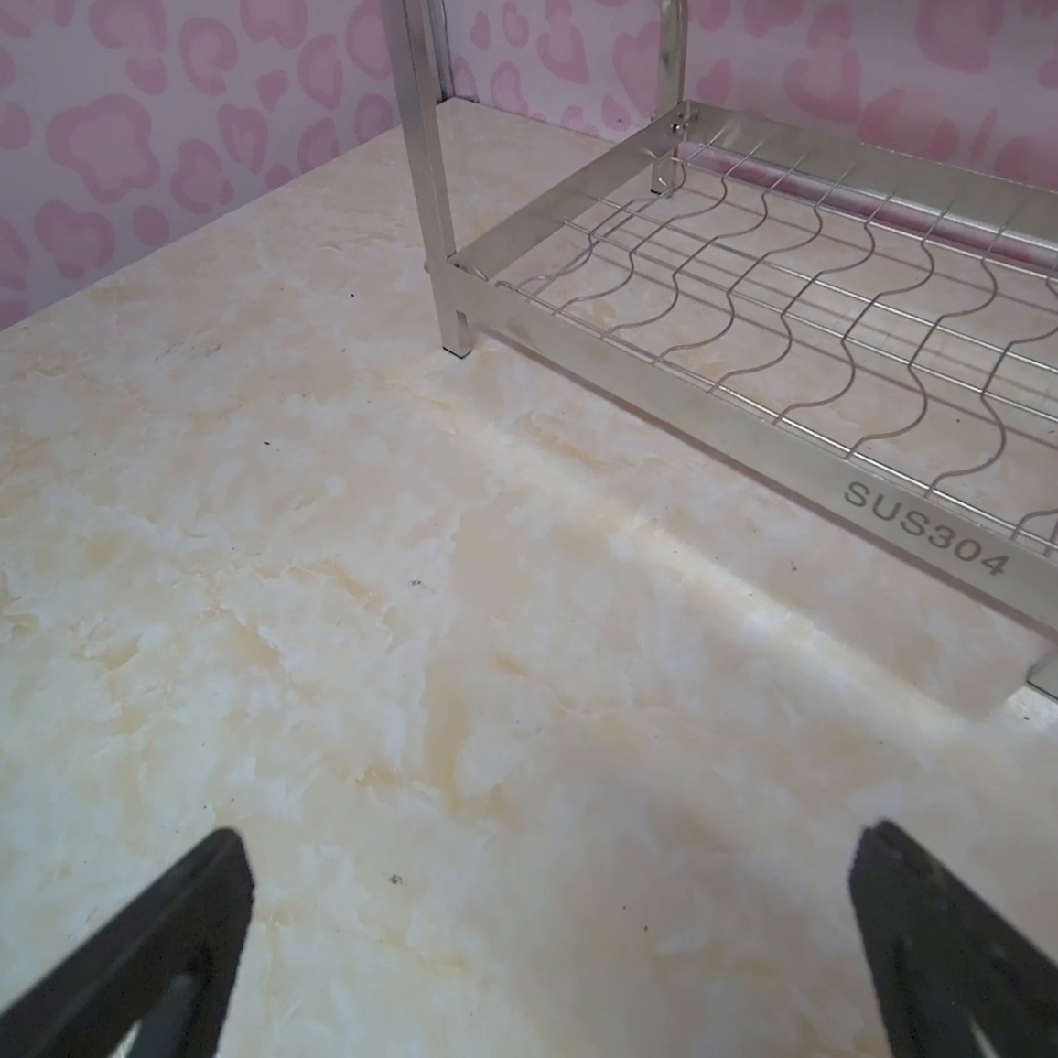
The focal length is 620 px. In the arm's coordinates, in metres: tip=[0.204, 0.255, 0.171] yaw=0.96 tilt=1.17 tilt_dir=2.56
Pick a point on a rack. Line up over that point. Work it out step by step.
Rack: at (926, 335)
Going straight down, the gripper lands at: (574, 977)
Error right in the picture ~ 0.252 m
Error up in the picture ~ 0.330 m
Picture right, in the arm's axes = (cos(yaw), sin(yaw)) = (cos(0.96), sin(0.96)) = (0.574, 0.819)
Picture up, in the arm's axes = (-sin(yaw), cos(yaw)) = (-0.819, 0.574)
Move = error right * picture right + error up * picture up = 0.252 * (0.574, 0.819) + 0.330 * (-0.819, 0.574) = (-0.126, 0.396) m
New position = tip + move = (0.204, 0.255) + (-0.126, 0.396) = (0.078, 0.651) m
Distance to move = sqrt((-0.126)**2 + 0.396**2) = 0.416 m
Lined up already (within 0.02 m)? 0.416 >= 0.02, so no
